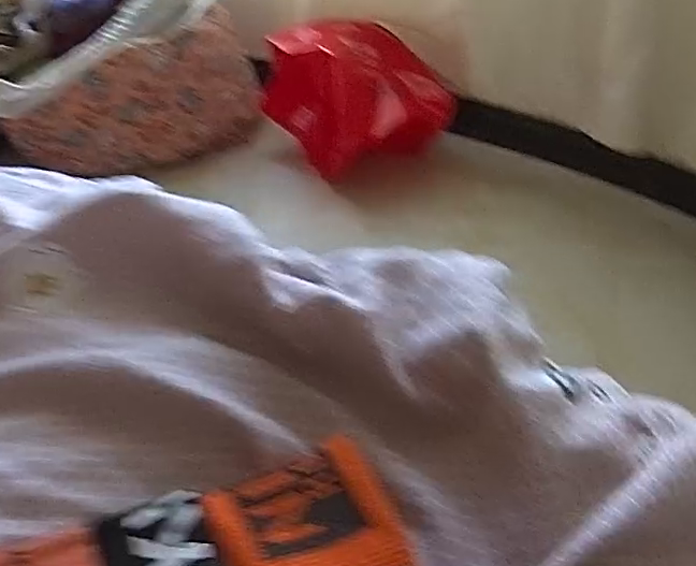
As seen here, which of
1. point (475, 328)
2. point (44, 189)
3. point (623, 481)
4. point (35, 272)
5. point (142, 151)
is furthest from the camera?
point (142, 151)

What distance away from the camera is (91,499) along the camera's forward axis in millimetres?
178

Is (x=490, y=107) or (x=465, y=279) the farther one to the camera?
(x=490, y=107)

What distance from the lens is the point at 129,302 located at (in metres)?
0.229

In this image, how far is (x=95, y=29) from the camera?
45.08 inches

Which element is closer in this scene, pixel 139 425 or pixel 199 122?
pixel 139 425

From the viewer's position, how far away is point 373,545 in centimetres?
15.5

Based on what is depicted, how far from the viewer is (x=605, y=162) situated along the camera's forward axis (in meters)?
1.296

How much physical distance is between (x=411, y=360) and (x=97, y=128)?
1.172 m

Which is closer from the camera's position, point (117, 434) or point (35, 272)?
point (117, 434)

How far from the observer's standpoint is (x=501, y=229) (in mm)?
1195

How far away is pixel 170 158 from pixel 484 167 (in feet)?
2.111

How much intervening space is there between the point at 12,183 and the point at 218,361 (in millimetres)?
197

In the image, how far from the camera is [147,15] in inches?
45.29

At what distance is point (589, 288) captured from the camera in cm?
109.1

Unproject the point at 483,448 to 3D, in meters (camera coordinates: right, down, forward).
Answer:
(0.039, 0.043, 0.176)

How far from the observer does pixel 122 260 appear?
0.234 m

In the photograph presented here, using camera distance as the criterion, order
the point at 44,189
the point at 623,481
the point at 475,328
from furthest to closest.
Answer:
the point at 44,189 → the point at 475,328 → the point at 623,481

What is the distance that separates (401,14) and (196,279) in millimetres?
1224

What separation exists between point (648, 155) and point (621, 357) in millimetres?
479

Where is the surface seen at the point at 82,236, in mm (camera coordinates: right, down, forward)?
(-101, -20, 242)

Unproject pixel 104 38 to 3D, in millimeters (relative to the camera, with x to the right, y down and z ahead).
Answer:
(-422, -477, 1127)
